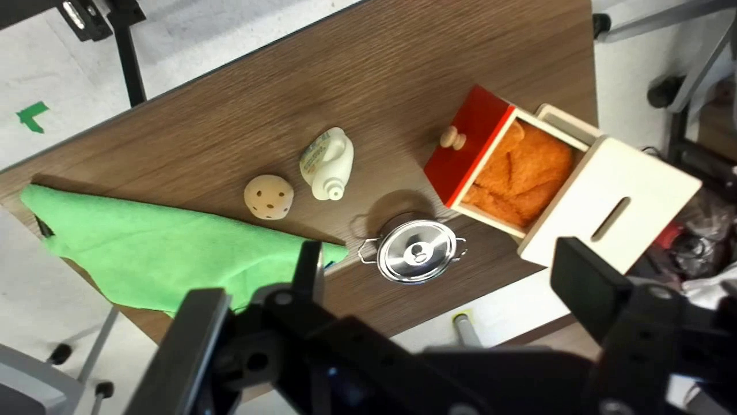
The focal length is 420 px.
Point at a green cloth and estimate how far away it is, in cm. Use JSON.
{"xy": [173, 247], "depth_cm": 47.3}
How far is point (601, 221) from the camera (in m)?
0.425
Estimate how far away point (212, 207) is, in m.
0.466
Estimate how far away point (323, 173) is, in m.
0.419
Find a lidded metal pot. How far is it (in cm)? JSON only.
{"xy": [418, 252], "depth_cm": 52.1}
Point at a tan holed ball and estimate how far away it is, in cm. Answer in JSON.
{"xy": [269, 197], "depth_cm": 44.0}
